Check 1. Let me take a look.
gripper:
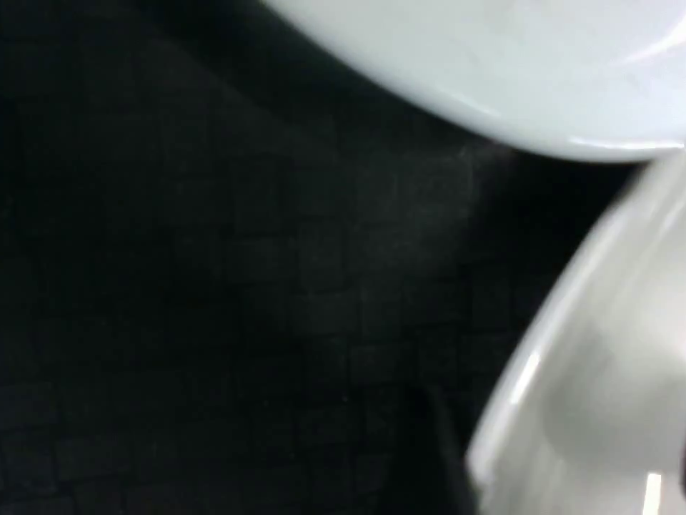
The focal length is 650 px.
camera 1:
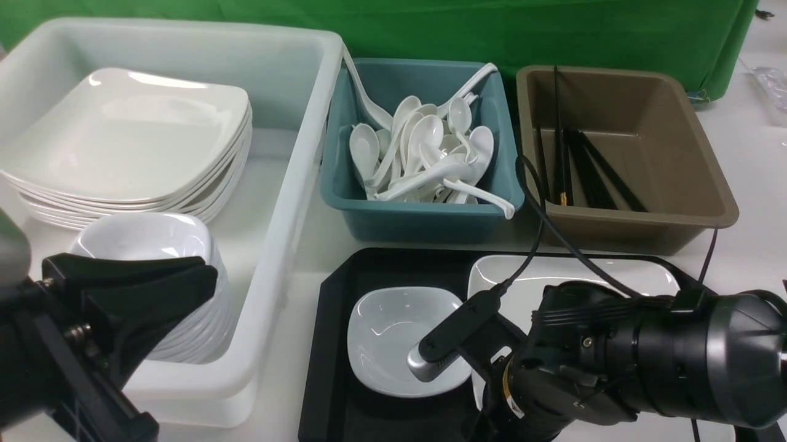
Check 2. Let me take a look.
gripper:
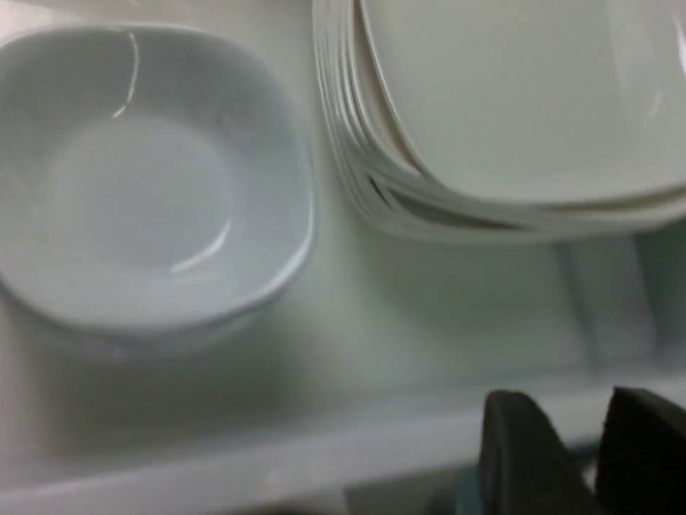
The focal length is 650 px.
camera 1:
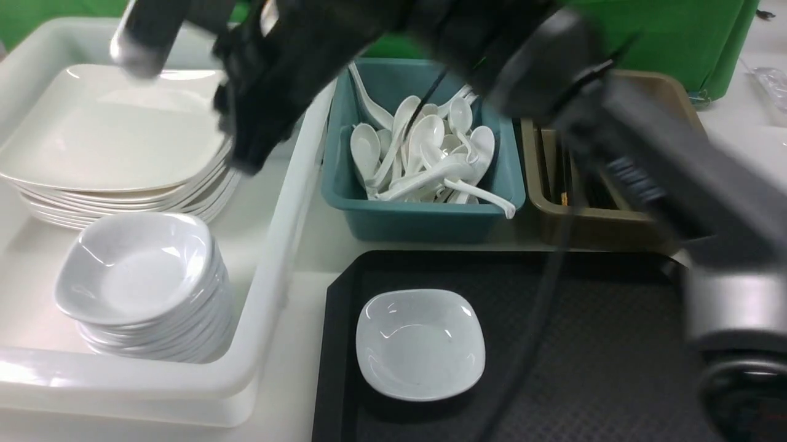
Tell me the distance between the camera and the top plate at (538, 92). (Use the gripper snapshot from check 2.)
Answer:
38.0 centimetres
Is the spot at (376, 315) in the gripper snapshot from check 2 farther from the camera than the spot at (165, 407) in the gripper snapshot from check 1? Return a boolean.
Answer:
true
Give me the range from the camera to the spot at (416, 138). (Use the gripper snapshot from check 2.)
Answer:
32.6 centimetres
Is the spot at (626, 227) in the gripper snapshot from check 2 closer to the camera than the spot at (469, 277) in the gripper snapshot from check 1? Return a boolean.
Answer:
false
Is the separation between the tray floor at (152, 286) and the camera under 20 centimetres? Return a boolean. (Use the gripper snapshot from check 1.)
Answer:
true
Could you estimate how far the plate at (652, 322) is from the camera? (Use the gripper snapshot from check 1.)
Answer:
12.9 centimetres
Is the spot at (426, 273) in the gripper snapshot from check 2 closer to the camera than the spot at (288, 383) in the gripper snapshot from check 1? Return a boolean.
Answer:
false
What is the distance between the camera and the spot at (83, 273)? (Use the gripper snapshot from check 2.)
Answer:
23.1 centimetres
